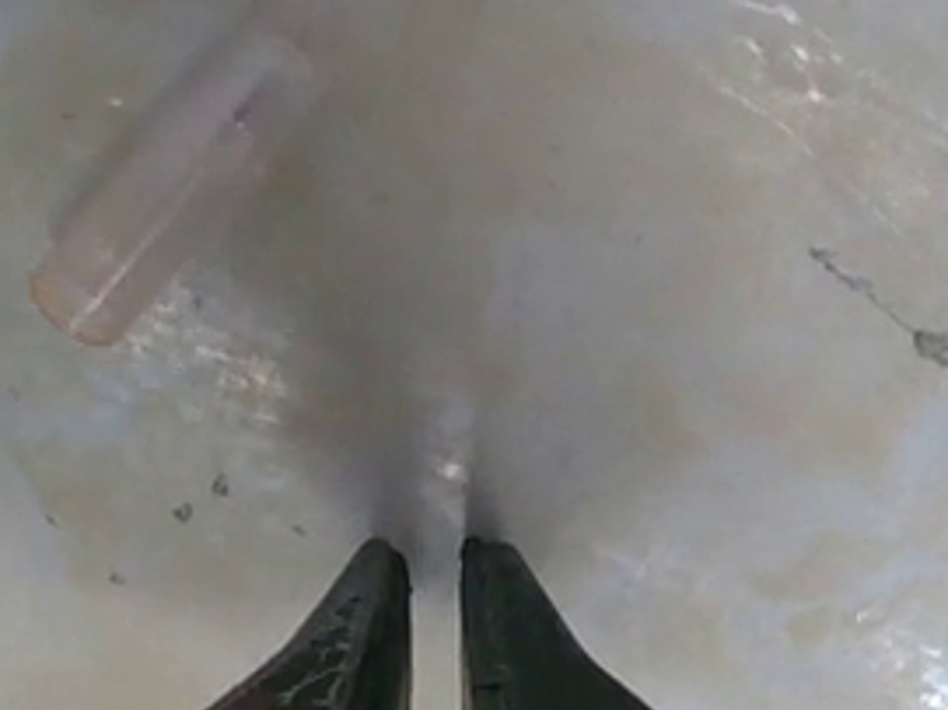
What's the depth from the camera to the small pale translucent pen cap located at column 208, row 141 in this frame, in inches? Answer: 4.9 inches
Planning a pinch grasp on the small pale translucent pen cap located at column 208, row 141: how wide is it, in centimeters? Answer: 1.1 centimeters
